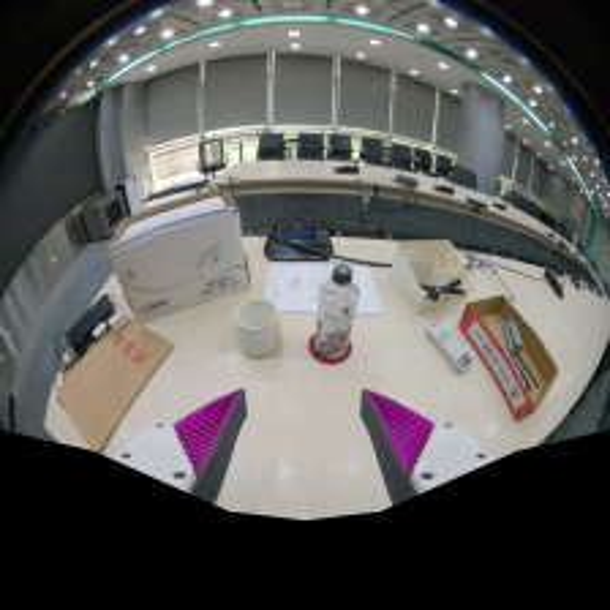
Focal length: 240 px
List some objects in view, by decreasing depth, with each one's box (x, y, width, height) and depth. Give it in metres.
black office chair: [436, 155, 16, 25]; 4.445 m
black office chair: [414, 150, 19, 24]; 4.334 m
black office chair: [392, 144, 22, 28]; 4.186 m
black office chair: [359, 136, 30, 30]; 4.076 m
black office chair: [327, 133, 24, 28]; 4.021 m
black office chair: [256, 133, 33, 28]; 3.757 m
black office chair: [297, 133, 27, 28]; 3.730 m
black office chair: [199, 139, 27, 43]; 3.684 m
black office chair: [449, 166, 28, 25]; 2.596 m
black desk phone: [264, 226, 68, 35]; 0.727 m
white paper sheet: [264, 261, 117, 55]; 0.630 m
white open box: [389, 240, 82, 73]; 0.591 m
white mug: [234, 300, 46, 57]; 0.495 m
white cardboard box: [109, 191, 142, 130]; 0.455 m
white remote control: [428, 321, 43, 52]; 0.441 m
white paper sheet: [112, 196, 114, 55]; 0.429 m
clear glass bottle: [316, 264, 43, 95]; 0.365 m

